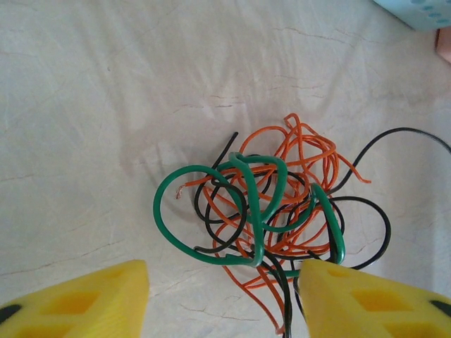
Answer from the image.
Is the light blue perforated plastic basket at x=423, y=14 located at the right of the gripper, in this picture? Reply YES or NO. YES
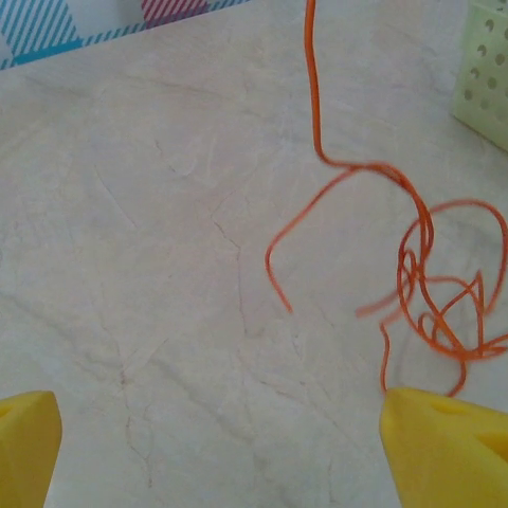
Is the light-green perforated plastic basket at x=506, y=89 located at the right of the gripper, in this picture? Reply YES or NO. YES
